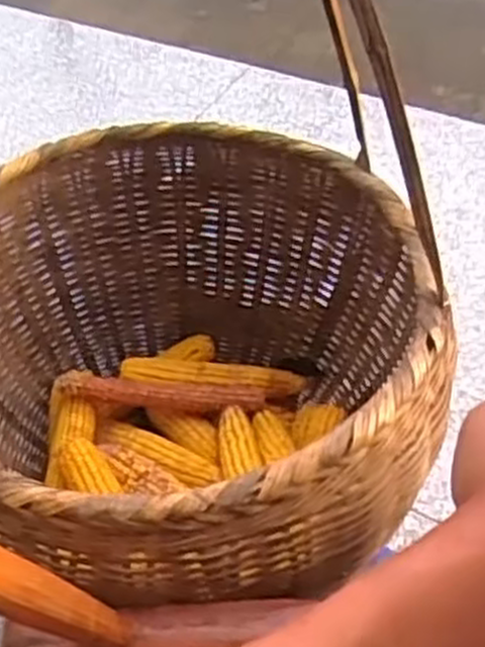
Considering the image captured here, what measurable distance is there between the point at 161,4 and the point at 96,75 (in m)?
0.503

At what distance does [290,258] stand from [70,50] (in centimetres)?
95.6

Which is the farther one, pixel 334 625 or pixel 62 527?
pixel 62 527

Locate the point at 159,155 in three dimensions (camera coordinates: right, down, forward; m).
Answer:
(-0.099, -0.199, 0.938)

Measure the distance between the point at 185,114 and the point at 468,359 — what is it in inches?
28.64

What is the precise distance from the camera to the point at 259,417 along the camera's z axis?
3.166 feet

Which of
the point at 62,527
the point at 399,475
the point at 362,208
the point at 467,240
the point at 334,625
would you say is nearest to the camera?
the point at 334,625

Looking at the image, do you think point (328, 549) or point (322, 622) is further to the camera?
point (328, 549)

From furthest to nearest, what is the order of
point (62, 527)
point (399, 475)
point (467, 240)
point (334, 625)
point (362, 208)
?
1. point (467, 240)
2. point (362, 208)
3. point (399, 475)
4. point (62, 527)
5. point (334, 625)

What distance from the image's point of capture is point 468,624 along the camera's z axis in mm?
381

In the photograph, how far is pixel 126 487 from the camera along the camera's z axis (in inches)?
34.15

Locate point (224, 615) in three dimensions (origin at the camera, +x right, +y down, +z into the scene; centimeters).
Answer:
(-1.4, 20.8, 58.3)

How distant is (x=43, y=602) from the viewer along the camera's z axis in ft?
1.616

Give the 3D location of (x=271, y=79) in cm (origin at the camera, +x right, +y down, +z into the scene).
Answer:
(5.6, -48.6, 159.9)

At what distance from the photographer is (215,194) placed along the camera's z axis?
3.206ft

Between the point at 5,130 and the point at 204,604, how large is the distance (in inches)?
45.53

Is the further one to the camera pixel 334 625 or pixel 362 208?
pixel 362 208

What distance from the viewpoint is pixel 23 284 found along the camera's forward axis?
963 mm

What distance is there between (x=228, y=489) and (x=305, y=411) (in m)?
0.435

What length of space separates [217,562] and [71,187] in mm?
521

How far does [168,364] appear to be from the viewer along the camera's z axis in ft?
3.260

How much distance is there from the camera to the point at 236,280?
41.16 inches

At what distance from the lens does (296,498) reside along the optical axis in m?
0.583
